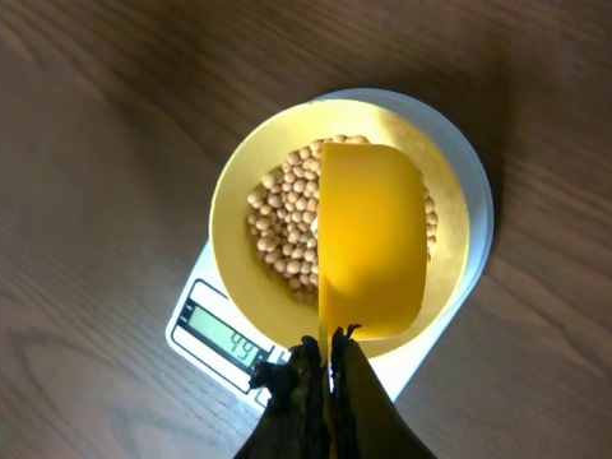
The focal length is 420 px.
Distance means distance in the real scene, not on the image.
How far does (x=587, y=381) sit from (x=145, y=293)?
29.8cm

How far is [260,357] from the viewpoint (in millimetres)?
272

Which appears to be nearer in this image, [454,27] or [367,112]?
[367,112]

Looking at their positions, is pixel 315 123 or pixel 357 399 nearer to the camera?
pixel 357 399

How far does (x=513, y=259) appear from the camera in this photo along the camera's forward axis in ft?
0.800

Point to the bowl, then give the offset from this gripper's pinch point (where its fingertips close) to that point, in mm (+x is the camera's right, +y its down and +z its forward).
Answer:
[239,190], offset (-35, -54, 114)

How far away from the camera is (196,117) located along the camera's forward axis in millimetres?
288

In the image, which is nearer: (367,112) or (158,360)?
(367,112)

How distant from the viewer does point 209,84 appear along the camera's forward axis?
28.4 cm

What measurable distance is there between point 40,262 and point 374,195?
0.322 metres

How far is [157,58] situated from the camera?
0.292 meters

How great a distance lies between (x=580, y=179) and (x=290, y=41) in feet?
0.637

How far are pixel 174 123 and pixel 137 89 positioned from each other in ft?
0.126

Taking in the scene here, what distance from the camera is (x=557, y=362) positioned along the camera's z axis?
0.797 ft

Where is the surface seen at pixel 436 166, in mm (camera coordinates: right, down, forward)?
(57, -27, 177)

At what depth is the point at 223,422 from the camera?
1.001 ft

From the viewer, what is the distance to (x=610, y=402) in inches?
9.35

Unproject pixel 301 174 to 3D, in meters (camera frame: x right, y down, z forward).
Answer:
(-0.002, -0.030, 0.221)
